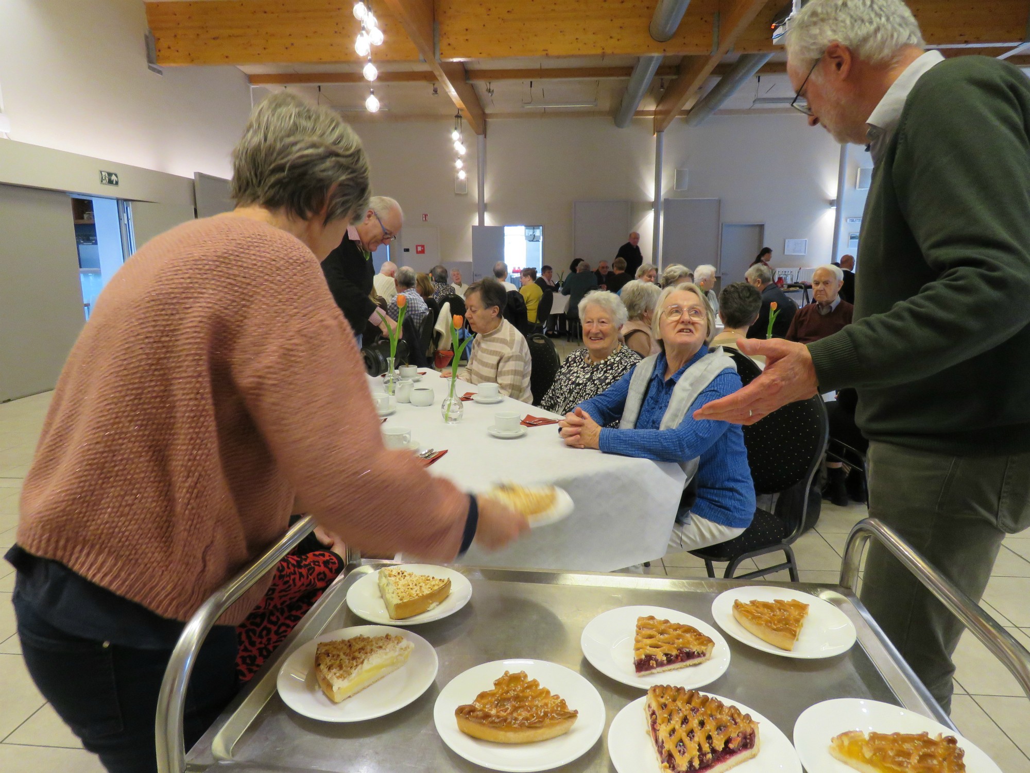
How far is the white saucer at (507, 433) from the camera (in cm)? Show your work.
Edges: (487, 432), (525, 431)
Physical size ≈ 14.0 cm
Apparent size = √((525 − 487)² + (432 − 431)²) = 38 px
Focal length ≈ 620 px
Distance from the camera = focal length × physical size ÷ apparent size = 620 × 14.0 ÷ 38 = 228.4 cm
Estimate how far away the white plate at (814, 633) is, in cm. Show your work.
Edges: (711, 607), (855, 636)
Physical size ≈ 23.8 cm
Apparent size = √((855 − 711)² + (636 − 607)²) = 147 px
Distance from the camera = focal length × physical size ÷ apparent size = 620 × 23.8 ÷ 147 = 100.4 cm
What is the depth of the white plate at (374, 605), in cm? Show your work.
Edges: (346, 600), (472, 588)
Physical size ≈ 22.4 cm
Apparent size = √((472 − 346)² + (600 − 588)²) = 127 px
Distance from the camera = focal length × physical size ÷ apparent size = 620 × 22.4 ÷ 127 = 109.4 cm
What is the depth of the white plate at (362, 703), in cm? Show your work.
Edges: (278, 693), (436, 654)
Physical size ≈ 22.4 cm
Apparent size = √((436 − 278)² + (693 − 654)²) = 163 px
Distance from the camera = focal length × physical size ÷ apparent size = 620 × 22.4 ÷ 163 = 85.2 cm
